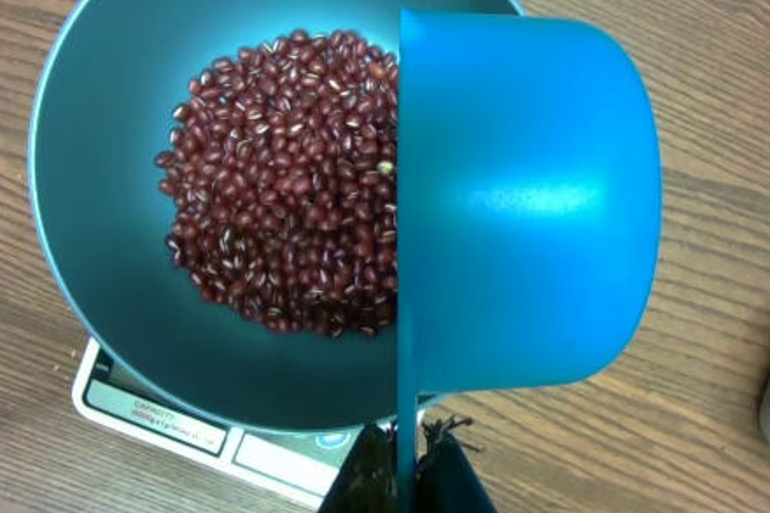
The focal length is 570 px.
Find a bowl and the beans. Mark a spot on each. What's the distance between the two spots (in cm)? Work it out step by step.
Bowl: pixel (114, 324), depth ~ 17.9 cm
Beans: pixel (289, 186), depth ~ 21.2 cm
Offset in the image plane ~ 6.8 cm
Depth offset = 21.2 - 17.9 = 3.3 cm
Straight-line distance = sqrt(offset in the image plane**2 + depth offset**2) = sqrt(6.8**2 + 3.3**2) = 7.6 cm
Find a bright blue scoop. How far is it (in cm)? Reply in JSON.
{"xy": [532, 202], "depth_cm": 9.2}
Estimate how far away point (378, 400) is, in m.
0.190
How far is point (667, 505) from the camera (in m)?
0.301
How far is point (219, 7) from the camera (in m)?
0.205
